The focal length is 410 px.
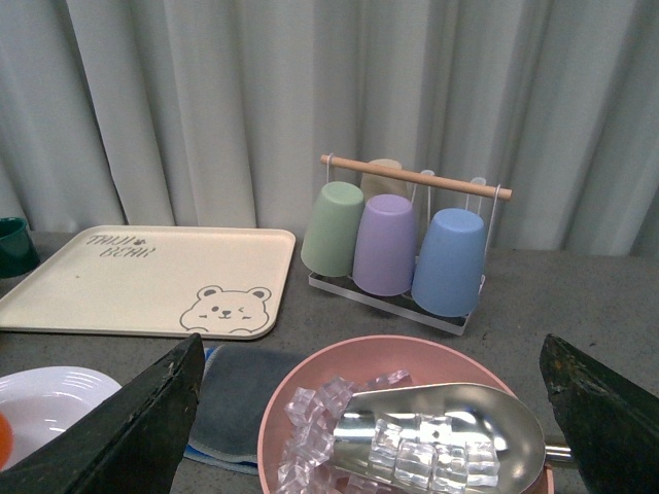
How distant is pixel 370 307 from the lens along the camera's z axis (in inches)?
22.30

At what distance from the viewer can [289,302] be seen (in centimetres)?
57.6

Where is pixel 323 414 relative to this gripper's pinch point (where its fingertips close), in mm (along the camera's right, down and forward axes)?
(-13, 108, 227)

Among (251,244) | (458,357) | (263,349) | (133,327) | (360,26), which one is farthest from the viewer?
(251,244)

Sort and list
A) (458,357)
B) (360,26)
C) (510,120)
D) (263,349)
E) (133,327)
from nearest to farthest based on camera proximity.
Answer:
(458,357) < (263,349) < (133,327) < (360,26) < (510,120)

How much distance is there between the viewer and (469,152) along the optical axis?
65.9 centimetres

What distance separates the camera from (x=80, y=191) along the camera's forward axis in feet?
2.309

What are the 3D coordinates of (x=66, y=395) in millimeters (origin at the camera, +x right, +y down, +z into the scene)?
(-265, 145, 408)

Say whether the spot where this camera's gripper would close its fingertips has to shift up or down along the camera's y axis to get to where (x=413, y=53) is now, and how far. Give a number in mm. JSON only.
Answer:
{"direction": "up", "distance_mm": 300}

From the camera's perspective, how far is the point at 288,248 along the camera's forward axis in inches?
27.24

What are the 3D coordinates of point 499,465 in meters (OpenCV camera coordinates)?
(0.114, 0.144, 0.273)

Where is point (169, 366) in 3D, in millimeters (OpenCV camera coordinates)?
(-33, 24, 84)

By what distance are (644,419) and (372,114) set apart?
2.050 feet

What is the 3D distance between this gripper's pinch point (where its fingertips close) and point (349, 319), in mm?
451

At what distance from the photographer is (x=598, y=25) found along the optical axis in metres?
0.539

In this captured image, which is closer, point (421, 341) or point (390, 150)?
point (421, 341)

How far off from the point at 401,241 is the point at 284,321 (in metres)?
0.189

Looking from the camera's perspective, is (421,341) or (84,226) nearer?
(421,341)

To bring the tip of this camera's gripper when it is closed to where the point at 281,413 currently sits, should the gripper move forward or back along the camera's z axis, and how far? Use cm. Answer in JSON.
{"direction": "forward", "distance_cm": 22.0}

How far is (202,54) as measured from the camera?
1.815 feet

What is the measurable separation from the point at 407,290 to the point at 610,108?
426 millimetres

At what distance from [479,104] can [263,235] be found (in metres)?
0.410

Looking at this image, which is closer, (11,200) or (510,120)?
(510,120)

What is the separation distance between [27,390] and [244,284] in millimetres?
281

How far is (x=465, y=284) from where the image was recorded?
44.9cm

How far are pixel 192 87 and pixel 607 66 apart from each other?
1.883ft

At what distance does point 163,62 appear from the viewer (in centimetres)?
59.4
